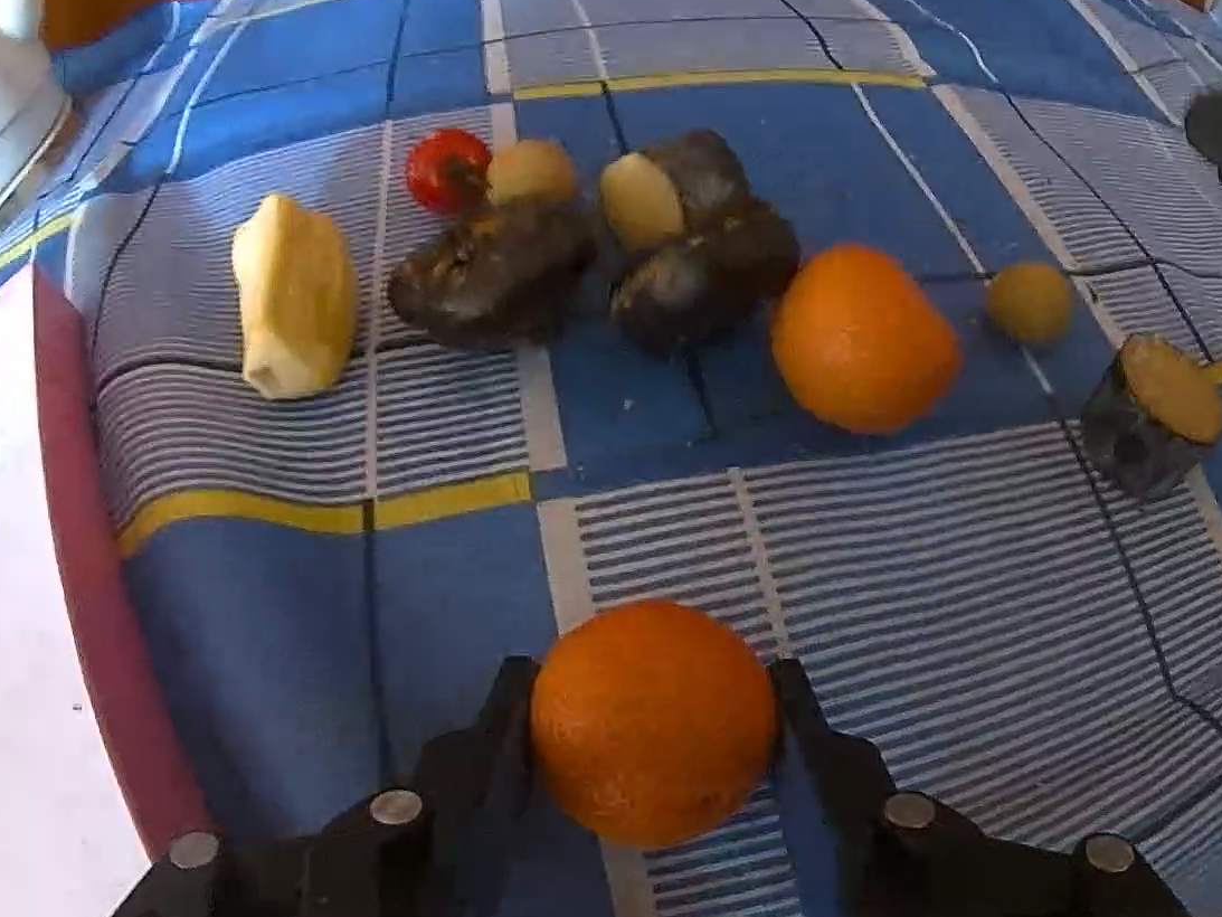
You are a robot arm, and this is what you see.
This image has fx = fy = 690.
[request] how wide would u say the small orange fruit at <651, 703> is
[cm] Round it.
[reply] 4 centimetres or so.
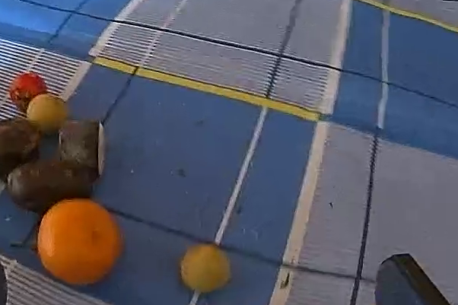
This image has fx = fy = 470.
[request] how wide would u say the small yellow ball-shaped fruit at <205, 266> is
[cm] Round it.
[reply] 2 centimetres or so.
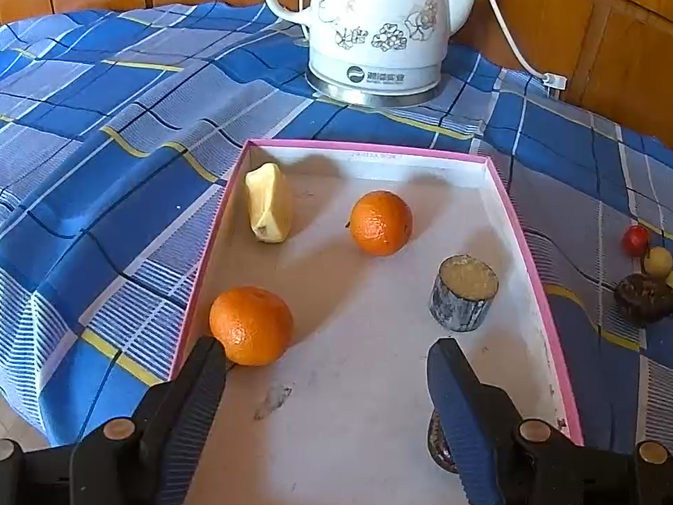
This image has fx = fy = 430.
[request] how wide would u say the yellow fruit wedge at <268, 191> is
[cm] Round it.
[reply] 3 centimetres or so.
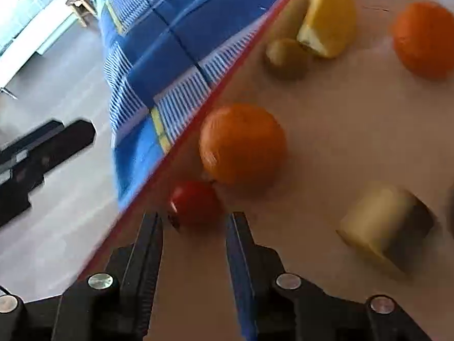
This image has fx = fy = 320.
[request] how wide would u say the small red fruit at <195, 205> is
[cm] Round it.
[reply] 3 centimetres or so.
